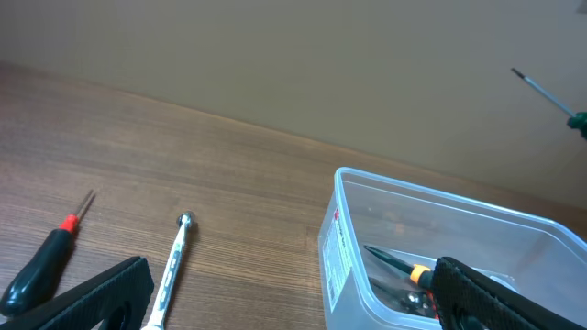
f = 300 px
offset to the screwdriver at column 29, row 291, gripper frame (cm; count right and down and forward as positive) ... (-19.2, 10.4, 8.1)
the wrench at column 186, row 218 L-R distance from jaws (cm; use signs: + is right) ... -11.3
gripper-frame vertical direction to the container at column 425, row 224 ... down
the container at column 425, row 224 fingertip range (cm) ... 32.6
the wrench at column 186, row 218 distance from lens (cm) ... 31.3
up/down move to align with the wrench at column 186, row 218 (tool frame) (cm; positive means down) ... 11.5
